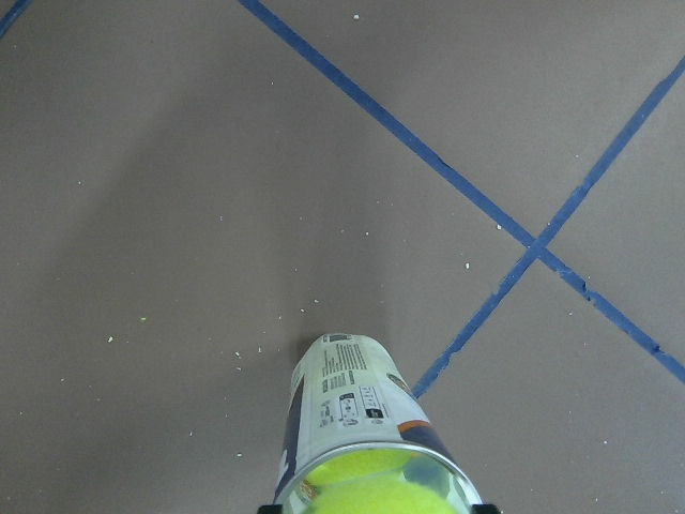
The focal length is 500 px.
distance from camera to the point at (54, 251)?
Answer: 36.2 cm
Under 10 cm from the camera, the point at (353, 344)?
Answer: No
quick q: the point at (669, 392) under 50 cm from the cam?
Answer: Yes
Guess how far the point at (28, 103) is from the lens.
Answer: 35.6 cm
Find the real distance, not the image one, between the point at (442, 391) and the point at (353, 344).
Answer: 10.4 cm
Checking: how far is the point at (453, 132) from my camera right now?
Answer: 37.1 cm
